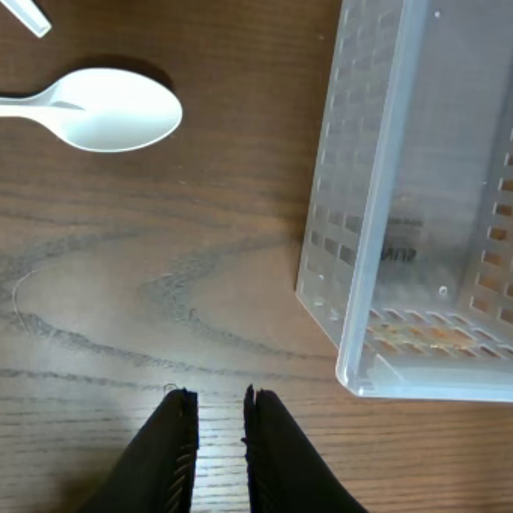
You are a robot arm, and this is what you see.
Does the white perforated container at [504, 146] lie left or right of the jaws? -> right
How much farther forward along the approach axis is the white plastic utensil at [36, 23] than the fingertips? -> 16.7 cm
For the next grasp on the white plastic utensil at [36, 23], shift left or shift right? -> left
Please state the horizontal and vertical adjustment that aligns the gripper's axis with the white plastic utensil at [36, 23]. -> left 8.0 cm and up 6.5 cm
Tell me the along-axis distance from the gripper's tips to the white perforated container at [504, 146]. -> 19.1 cm
